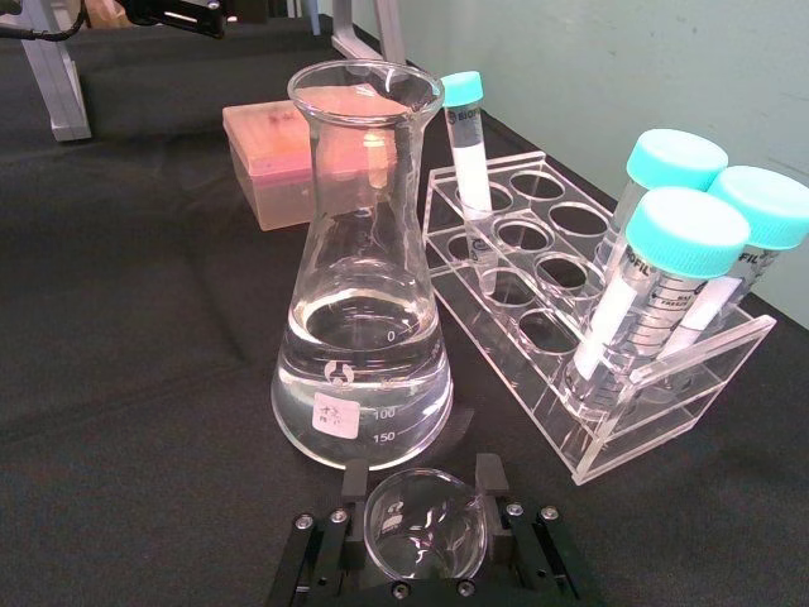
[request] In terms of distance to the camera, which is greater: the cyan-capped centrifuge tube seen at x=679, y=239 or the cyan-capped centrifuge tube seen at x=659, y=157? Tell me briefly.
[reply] The cyan-capped centrifuge tube seen at x=659, y=157 is farther.
